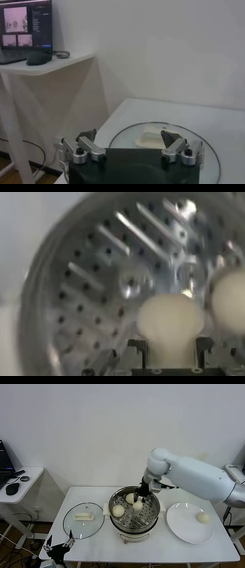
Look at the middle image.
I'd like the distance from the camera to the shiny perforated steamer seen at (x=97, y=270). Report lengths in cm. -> 31
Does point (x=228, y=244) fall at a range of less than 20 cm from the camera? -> no
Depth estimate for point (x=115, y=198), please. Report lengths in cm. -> 30
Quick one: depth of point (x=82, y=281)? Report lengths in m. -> 0.31
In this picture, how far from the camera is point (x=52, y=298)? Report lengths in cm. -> 31
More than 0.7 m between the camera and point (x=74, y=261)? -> no
